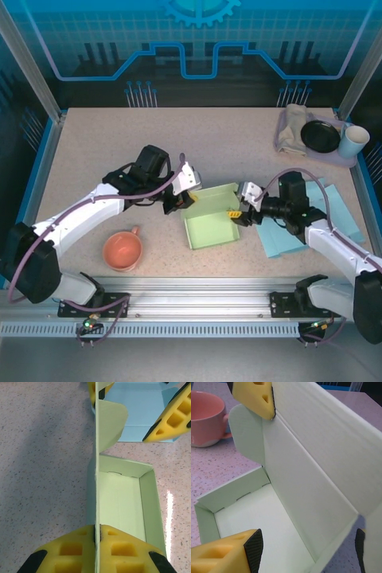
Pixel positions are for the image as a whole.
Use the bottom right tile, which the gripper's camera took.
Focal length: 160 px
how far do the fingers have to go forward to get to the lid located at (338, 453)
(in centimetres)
around 0.8 cm
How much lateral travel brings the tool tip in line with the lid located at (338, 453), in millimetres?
right 14 mm
